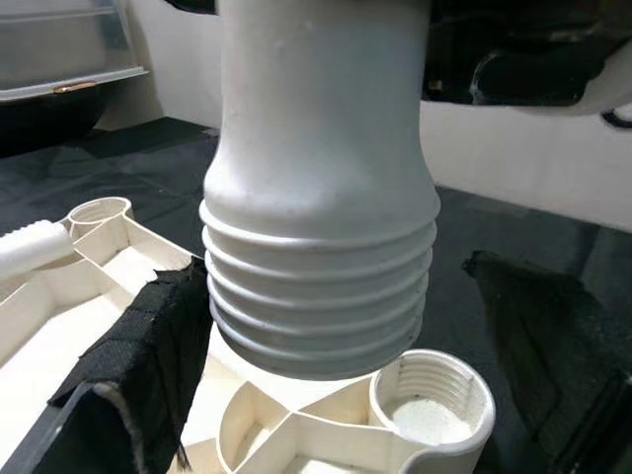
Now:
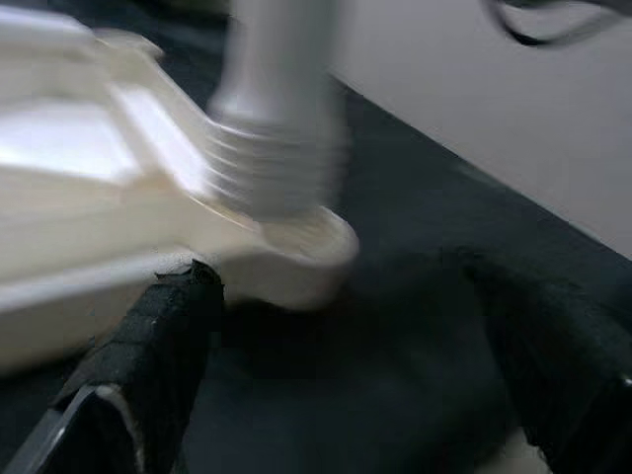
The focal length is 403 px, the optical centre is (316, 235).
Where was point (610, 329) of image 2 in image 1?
on the gripper
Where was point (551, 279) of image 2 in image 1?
on the gripper
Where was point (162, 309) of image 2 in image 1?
on the gripper
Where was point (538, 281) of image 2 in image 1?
on the gripper
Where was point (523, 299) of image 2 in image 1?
on the gripper
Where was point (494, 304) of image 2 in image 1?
on the gripper
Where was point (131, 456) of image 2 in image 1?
on the gripper
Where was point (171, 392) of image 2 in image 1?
on the gripper
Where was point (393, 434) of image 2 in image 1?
out of view
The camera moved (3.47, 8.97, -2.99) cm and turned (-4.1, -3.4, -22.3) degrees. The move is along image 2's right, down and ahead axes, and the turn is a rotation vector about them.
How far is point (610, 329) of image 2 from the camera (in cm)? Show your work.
In image 1: it moves with the camera, so can't triangulate
Estimated depth ≈ 6.5 cm
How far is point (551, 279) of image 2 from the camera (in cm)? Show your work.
In image 1: it moves with the camera, so can't triangulate
Estimated depth ≈ 7.8 cm
